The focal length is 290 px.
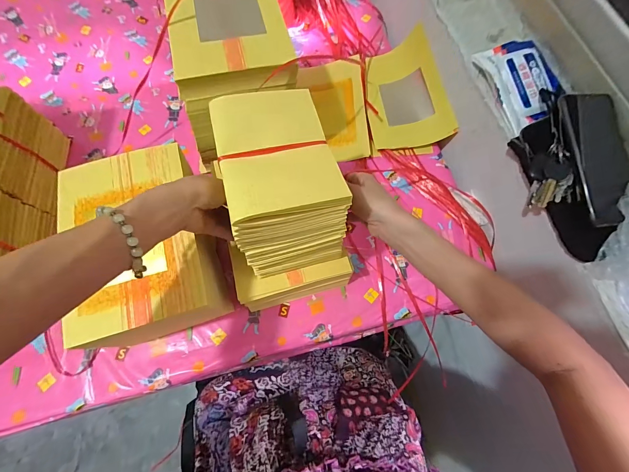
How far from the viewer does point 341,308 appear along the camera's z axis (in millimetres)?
474

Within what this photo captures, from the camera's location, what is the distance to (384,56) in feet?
2.032

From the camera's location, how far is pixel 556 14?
424 mm

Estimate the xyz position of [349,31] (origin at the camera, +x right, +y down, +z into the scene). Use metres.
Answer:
(0.080, -0.461, 0.662)

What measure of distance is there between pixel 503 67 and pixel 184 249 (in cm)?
51.7

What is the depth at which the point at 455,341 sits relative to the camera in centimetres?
71.4

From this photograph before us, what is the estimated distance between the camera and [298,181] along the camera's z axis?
292 mm

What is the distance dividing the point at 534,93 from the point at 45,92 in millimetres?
879

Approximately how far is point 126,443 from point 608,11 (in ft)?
5.186

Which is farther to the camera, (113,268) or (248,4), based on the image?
(248,4)

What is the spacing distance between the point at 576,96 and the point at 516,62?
0.099 m

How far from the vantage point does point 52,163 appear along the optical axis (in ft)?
1.674

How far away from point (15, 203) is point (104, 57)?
0.386 m

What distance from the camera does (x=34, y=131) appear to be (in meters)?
0.478

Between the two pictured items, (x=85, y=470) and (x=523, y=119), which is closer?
(x=523, y=119)

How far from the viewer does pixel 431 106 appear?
0.557 metres

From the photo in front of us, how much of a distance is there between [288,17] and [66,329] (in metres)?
0.686

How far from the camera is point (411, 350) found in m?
1.002

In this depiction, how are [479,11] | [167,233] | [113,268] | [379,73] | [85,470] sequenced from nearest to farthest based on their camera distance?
[113,268] → [167,233] → [479,11] → [379,73] → [85,470]

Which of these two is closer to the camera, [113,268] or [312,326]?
[113,268]

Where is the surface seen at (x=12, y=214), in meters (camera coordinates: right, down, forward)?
(-0.435, -0.032, 0.423)

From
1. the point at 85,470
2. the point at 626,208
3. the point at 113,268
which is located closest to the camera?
the point at 113,268

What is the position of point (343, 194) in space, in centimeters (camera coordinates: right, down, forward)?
(2.8, -4.0, 28.4)
